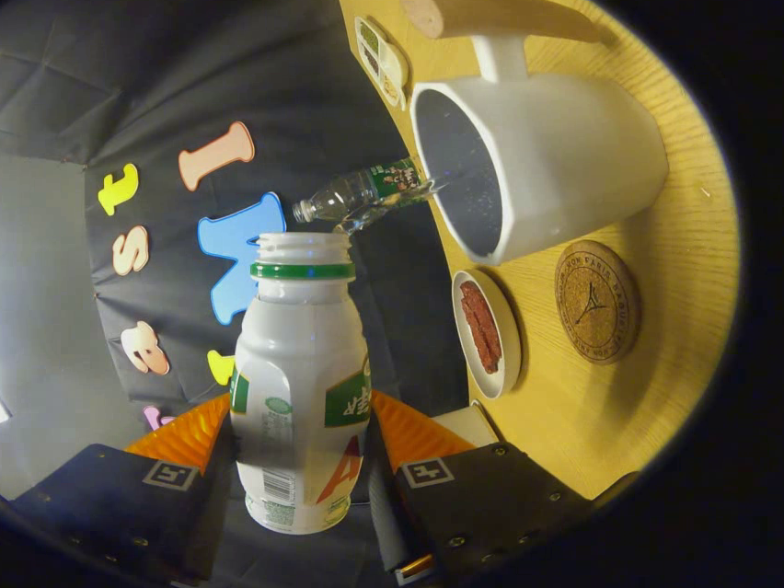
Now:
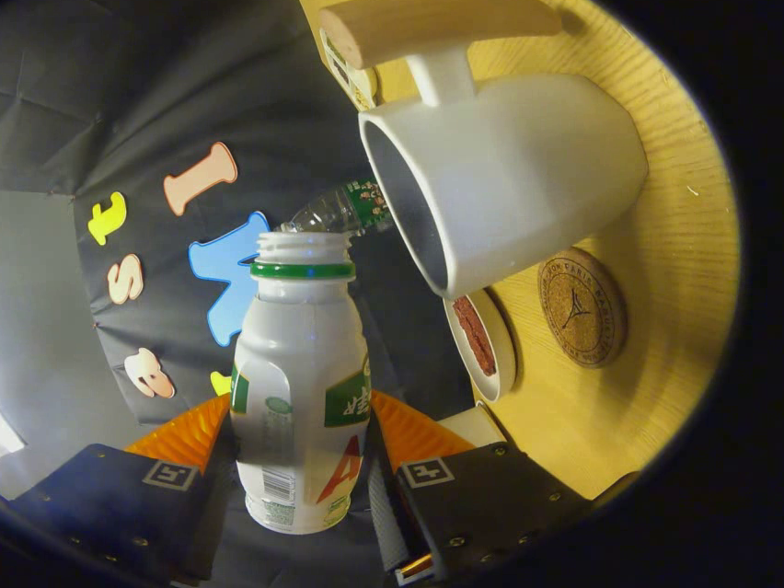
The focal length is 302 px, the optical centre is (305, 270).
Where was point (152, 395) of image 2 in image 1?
[146, 370]
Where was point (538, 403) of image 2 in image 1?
[540, 402]
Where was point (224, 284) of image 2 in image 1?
[231, 262]
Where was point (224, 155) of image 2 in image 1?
[242, 135]
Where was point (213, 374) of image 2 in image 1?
[211, 353]
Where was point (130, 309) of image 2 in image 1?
[132, 281]
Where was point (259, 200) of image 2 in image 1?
[274, 180]
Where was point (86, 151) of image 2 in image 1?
[103, 121]
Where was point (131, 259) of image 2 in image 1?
[138, 230]
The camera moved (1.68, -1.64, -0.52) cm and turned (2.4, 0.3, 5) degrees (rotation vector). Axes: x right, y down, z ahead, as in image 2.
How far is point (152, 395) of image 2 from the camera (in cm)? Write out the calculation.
In image 1: (146, 370)
Lens distortion: too large to triangulate
Depth by eye ~ 97.5 cm
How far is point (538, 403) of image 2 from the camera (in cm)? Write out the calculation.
In image 1: (540, 402)
Lens distortion: too large to triangulate
Depth by eye ~ 24.6 cm
